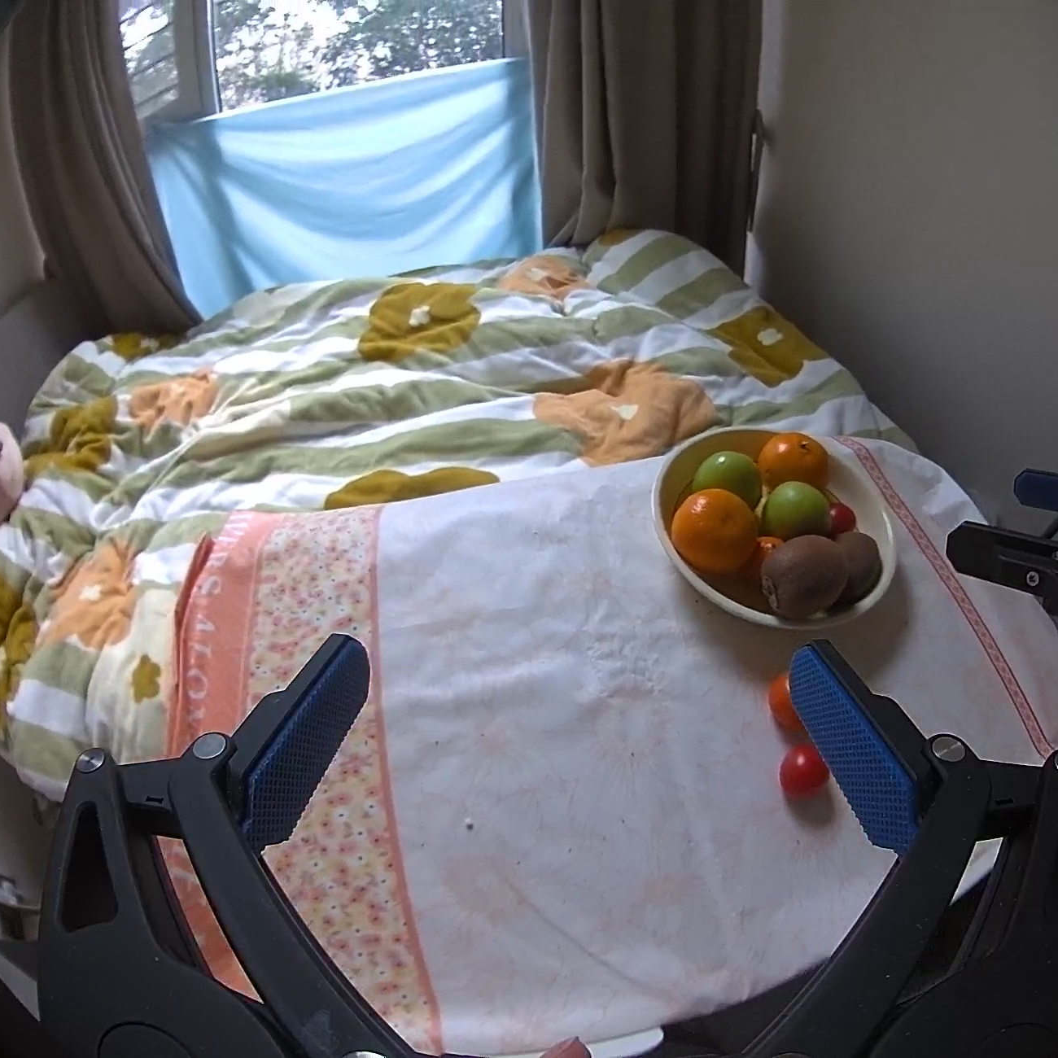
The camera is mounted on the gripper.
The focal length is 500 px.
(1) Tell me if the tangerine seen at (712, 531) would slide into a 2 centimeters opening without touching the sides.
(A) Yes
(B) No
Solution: B
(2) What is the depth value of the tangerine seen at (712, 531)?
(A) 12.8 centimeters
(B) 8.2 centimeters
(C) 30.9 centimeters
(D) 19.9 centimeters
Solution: C
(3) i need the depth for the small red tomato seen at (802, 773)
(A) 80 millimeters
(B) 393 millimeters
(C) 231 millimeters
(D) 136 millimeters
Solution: C
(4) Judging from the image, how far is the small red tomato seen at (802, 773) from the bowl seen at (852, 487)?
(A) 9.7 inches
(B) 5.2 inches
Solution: A
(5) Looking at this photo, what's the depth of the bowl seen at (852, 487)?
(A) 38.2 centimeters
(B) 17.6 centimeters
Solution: A
